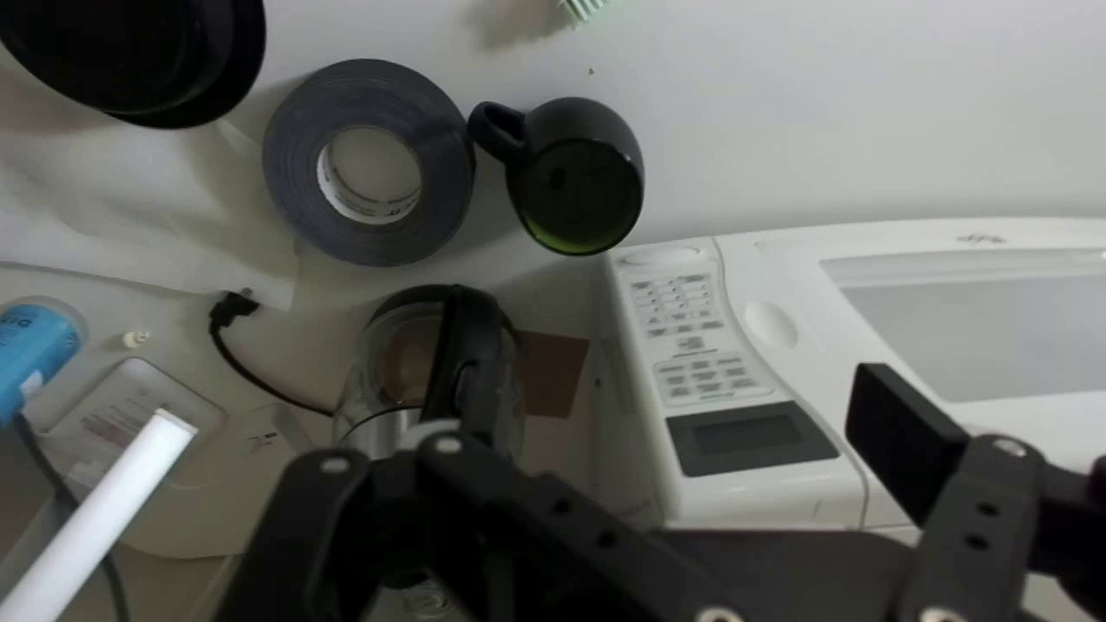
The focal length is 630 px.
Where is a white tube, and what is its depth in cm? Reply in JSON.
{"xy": [44, 593], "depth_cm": 42.9}
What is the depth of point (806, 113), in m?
0.521
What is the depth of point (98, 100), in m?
0.435
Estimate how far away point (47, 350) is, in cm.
53.4
